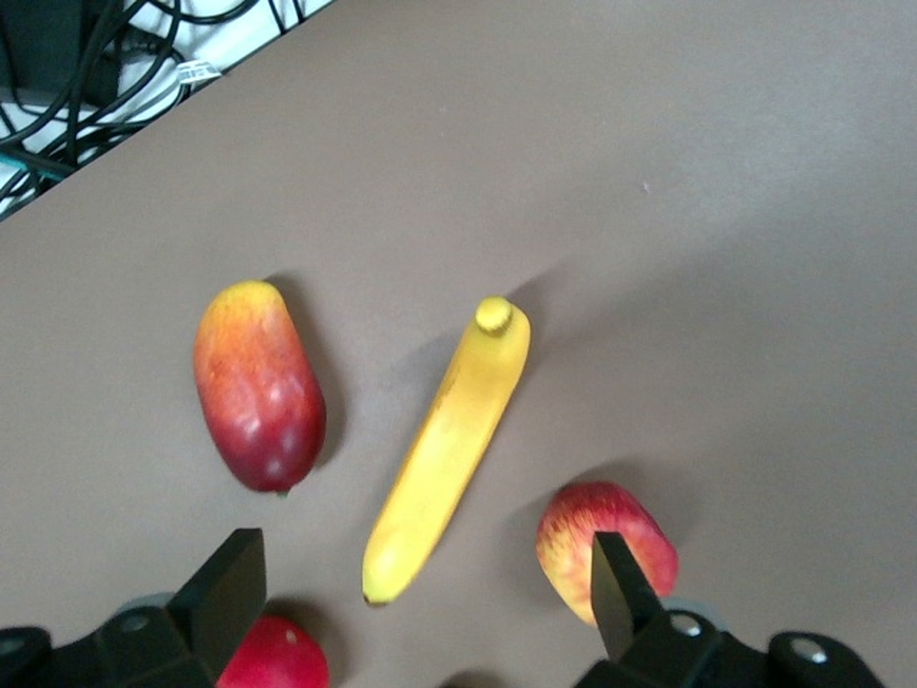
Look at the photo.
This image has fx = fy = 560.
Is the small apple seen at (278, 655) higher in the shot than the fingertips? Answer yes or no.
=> No
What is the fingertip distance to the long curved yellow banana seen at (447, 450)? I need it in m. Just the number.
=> 0.142
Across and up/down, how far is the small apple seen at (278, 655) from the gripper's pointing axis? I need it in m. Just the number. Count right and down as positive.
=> [-0.095, 0.125]
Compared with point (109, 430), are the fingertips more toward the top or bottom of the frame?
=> Bottom
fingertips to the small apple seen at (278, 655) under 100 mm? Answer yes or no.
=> No
